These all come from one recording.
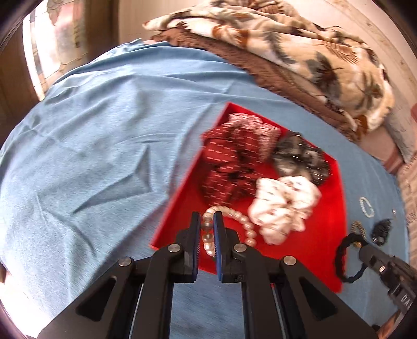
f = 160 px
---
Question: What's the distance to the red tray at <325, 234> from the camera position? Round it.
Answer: 7 inches

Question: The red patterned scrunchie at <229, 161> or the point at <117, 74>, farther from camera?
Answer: the point at <117, 74>

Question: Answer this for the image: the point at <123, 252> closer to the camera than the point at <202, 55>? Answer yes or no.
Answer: yes

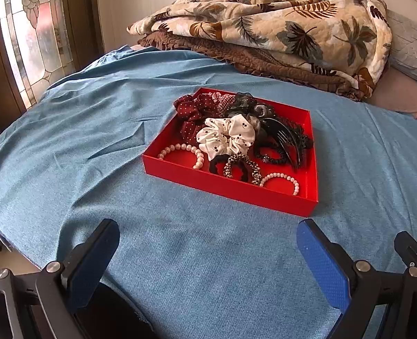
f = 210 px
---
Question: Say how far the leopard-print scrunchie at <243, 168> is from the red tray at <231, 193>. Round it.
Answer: 2 inches

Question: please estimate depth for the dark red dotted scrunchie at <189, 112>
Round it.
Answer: 13 inches

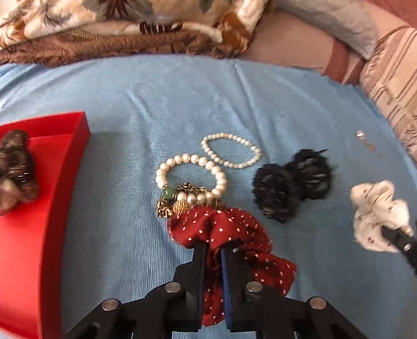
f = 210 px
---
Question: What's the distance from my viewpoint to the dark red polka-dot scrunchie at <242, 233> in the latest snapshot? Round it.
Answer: 4 inches

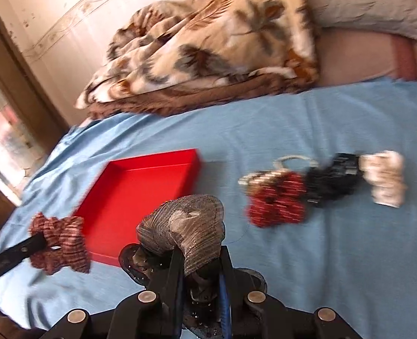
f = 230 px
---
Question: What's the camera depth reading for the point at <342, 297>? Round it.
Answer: 7 inches

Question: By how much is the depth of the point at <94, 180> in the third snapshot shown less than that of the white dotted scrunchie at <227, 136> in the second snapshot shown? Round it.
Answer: 5 inches

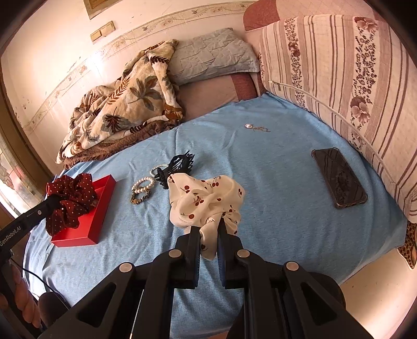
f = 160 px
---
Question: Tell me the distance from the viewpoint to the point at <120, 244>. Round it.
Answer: 11 inches

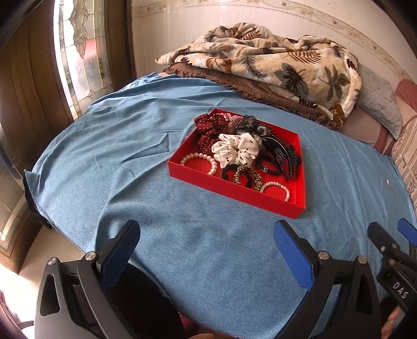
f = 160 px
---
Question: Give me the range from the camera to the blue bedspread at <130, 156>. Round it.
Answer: 12 inches

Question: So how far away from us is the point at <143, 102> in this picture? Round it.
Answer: 18 inches

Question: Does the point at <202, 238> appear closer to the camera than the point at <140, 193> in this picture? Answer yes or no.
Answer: yes

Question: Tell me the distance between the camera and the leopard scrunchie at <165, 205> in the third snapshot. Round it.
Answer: 7 inches

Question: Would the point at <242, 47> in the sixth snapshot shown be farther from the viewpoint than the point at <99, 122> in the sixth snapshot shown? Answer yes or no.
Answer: yes

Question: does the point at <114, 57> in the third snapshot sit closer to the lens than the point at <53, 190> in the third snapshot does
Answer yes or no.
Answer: no

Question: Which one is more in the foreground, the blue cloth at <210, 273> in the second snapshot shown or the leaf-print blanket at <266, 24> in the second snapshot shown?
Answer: the blue cloth

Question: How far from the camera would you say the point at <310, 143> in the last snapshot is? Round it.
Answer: 16 inches

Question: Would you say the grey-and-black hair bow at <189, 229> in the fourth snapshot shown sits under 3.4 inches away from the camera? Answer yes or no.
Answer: no

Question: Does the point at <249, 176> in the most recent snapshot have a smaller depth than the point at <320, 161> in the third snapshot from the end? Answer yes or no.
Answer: yes

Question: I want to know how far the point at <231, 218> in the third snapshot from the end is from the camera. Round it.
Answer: 13 inches

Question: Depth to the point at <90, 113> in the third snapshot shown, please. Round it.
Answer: 10 inches

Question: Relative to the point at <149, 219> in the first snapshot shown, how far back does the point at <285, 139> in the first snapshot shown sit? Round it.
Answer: 2 inches

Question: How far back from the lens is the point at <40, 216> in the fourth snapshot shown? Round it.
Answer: 8 inches

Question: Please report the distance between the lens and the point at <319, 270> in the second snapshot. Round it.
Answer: 3 inches

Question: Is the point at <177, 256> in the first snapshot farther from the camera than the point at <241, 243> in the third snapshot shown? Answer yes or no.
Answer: no

